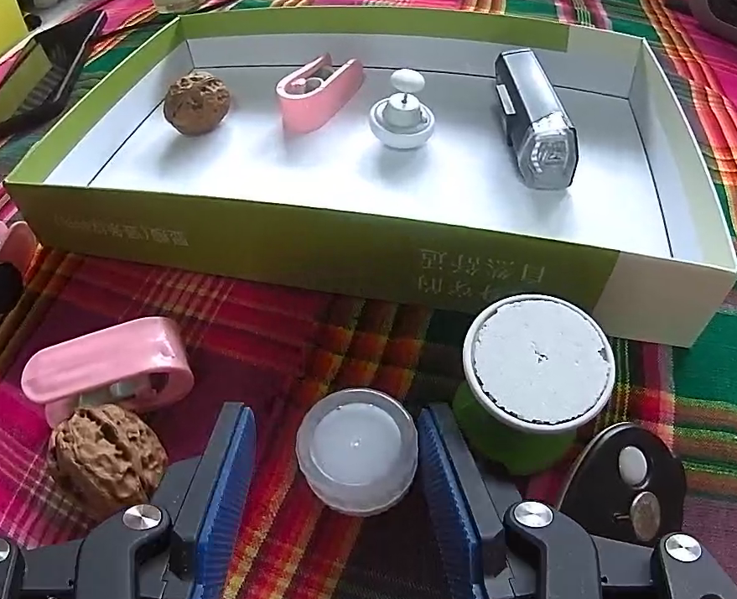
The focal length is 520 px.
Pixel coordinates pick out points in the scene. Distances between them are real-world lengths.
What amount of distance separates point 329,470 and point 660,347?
0.338 feet

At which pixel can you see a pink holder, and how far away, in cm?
(109, 368), 12.0 cm

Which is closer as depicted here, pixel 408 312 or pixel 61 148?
pixel 408 312

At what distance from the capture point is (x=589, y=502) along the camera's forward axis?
9.5cm

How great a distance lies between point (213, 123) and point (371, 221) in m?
0.125

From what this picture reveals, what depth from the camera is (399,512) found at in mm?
117

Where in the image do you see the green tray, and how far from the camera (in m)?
[335, 263], 0.143 m

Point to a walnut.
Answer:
(105,460)

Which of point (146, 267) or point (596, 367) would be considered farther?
point (146, 267)

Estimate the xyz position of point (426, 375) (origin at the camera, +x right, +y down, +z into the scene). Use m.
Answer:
(0.016, 0.020, 0.138)

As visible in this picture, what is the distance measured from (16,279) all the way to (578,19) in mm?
354

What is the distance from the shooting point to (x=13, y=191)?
0.512ft

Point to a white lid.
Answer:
(537, 364)

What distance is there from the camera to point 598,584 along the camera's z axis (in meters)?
0.063

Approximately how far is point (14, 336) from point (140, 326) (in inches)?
2.81

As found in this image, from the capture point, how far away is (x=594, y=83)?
21.6cm

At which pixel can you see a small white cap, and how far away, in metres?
(356,460), 0.108 metres

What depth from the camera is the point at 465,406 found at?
122 millimetres

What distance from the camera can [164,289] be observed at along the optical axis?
163mm

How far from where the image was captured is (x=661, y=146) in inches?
6.77

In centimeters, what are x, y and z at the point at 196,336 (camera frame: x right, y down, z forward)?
(-5.2, 1.2, 15.1)

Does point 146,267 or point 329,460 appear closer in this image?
point 329,460
